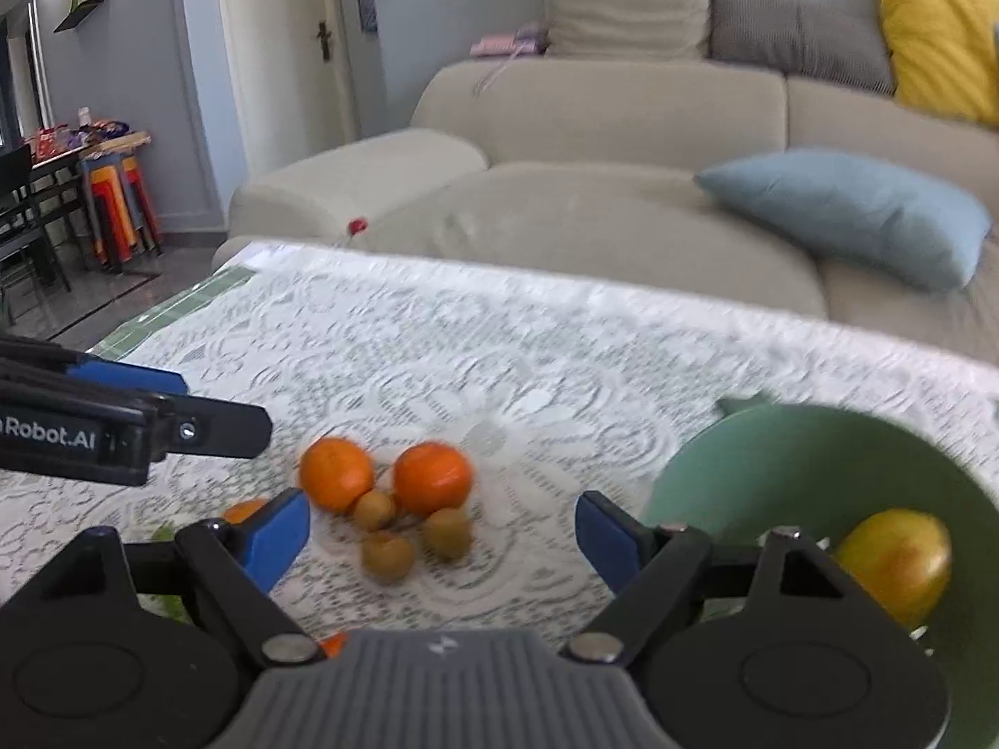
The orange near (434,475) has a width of 44 millimeters.
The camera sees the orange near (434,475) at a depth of 278 millimeters.
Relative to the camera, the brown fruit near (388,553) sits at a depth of 253 millimeters.
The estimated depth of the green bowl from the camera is 211 millimeters.
